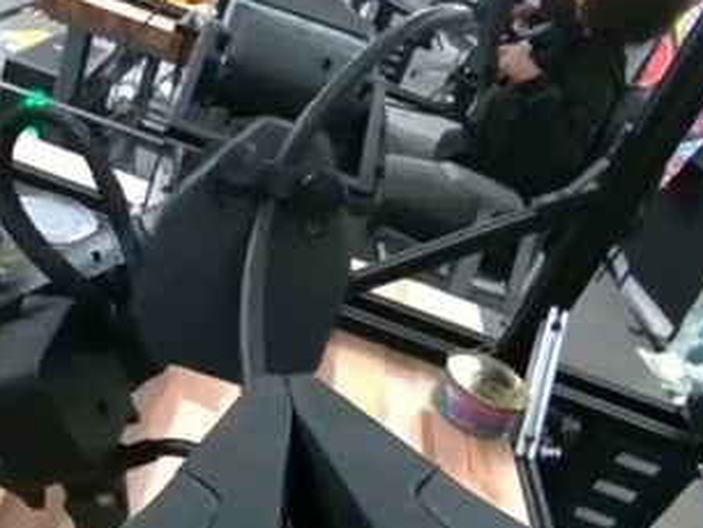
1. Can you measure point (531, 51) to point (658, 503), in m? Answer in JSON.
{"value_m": 1.41}
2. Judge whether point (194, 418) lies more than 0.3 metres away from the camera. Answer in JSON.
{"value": true}
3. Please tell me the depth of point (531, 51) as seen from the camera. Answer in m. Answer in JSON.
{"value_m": 2.04}
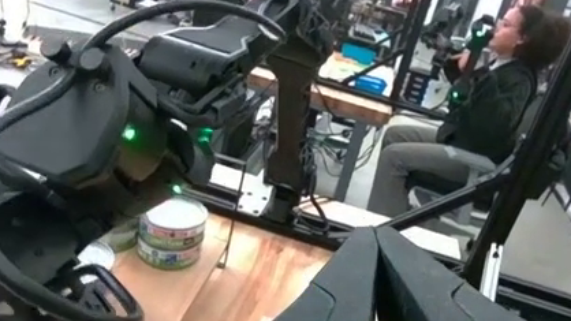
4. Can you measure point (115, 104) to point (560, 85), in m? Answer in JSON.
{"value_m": 0.61}
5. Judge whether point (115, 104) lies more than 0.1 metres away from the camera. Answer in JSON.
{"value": true}
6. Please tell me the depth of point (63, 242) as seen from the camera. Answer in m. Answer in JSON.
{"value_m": 0.28}
